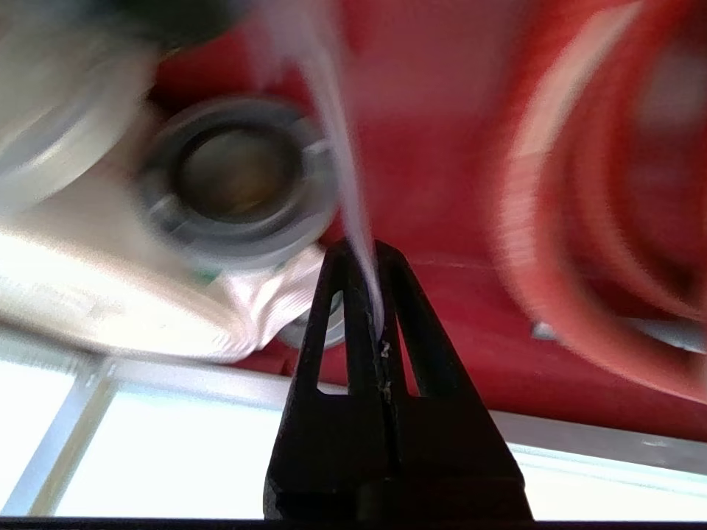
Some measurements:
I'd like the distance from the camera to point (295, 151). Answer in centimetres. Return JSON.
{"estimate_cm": 26.0}

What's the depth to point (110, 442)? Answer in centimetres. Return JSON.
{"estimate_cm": 41.3}

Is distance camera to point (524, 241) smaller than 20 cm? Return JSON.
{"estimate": true}

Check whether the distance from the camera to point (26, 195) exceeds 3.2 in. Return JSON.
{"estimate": true}

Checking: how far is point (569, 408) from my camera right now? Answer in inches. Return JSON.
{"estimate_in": 17.1}

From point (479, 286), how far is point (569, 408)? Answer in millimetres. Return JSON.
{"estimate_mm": 138}

